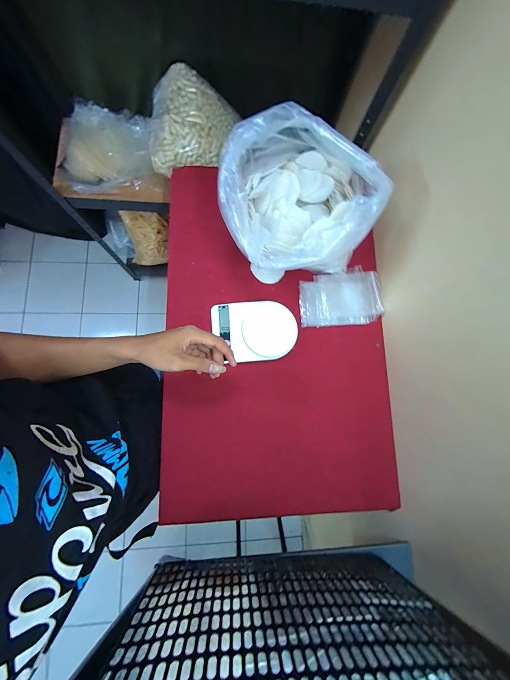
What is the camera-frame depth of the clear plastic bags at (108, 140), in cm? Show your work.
Edge pixels: (63, 166), (152, 166)
Physical size parallel to the image plane ~ 28.5 cm
Size in the image = 152 - 63 = 89 px
Focal length ~ 240 px
Depth = focal length * physical size / size in the image = 240 * 28.5 / 89 = 76.9 cm
